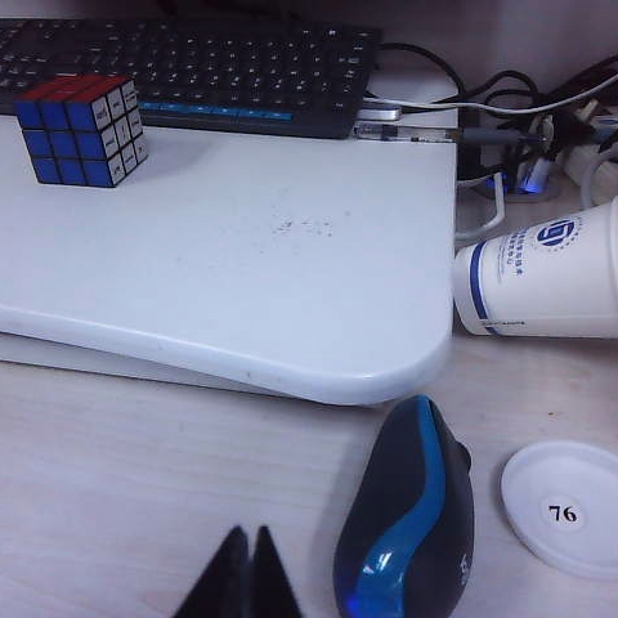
Which of the blue-black mouse and the tipped paper cup is the more distant one from the gripper's fingertips? -> The tipped paper cup.
To reach the blue-black mouse, does the white lid need to go left or right, judging by the image? -> Left.
Which vertical direction in the frame gets the white lid over to the tipped paper cup? -> Up.
